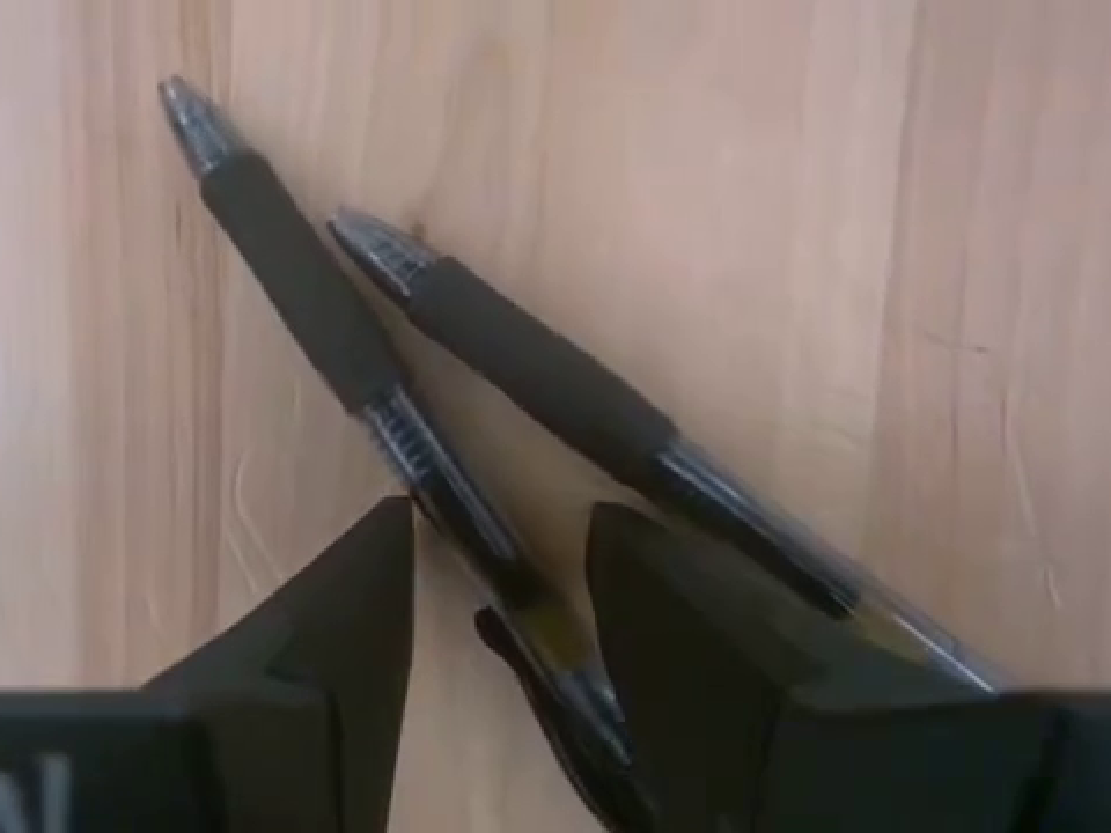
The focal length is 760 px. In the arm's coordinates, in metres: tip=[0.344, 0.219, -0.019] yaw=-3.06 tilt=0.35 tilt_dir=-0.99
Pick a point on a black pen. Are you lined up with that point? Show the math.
Black pen: at (556, 382)
Going straight down, the gripper lands at: (516, 543)
Gap right in the picture ≈ 0.006 m
Gap up in the picture ≈ 0.023 m
Picture right, in the arm's axes = (cos(yaw), sin(yaw)) = (cos(-3.06), sin(-3.06)) = (-0.997, -0.082)
Picture up, in the arm's axes = (-sin(yaw), cos(yaw)) = (0.082, -0.997)
Move = gap right * picture right + gap up * picture up = 0.006 * (-0.997, -0.082) + 0.023 * (0.082, -0.997) = (-0.004, -0.023) m
Target = tip + move = (0.344, 0.219) + (-0.004, -0.023) = (0.340, 0.196) m
Distance to move = sqrt((-0.004)^2 + (-0.023)^2) = 0.023 m
Lined up (within 0.02 m)? 0.023 >= 0.02, so no
